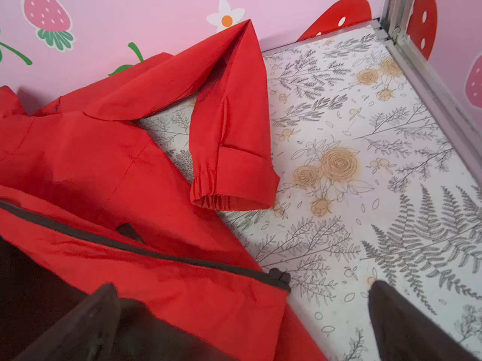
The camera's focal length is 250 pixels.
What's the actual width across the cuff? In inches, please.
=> 3.6 inches.
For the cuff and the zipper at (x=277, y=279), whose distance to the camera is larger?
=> The cuff.
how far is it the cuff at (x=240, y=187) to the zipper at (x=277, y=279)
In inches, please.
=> 3.4 inches.
